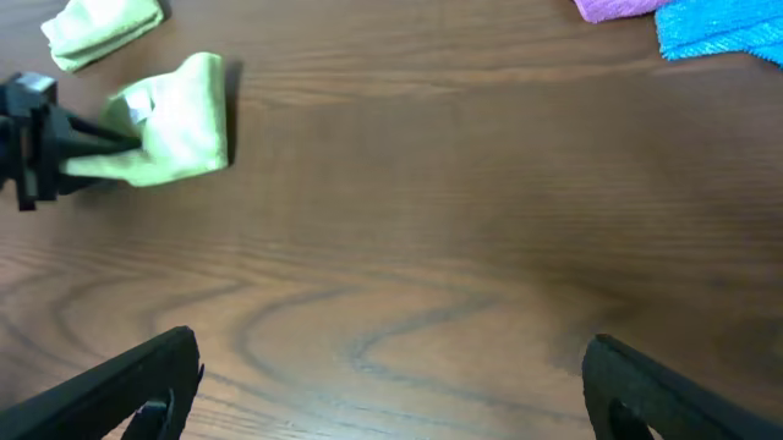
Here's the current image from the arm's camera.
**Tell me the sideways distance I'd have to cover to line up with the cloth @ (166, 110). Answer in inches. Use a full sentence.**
The lateral move that lines the hand up with the cloth @ (166, 110) is 9 inches left.

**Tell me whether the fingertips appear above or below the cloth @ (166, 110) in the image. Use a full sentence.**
In the image, the fingertips are below the cloth @ (166, 110).

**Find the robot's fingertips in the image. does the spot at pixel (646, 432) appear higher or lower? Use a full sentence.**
In the image, the spot at pixel (646, 432) appears lower than the robot's fingertips.

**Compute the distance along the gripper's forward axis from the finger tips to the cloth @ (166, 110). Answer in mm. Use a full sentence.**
Measured along the approach axis, the fingertips are short of the cloth @ (166, 110) by 319 millimeters.

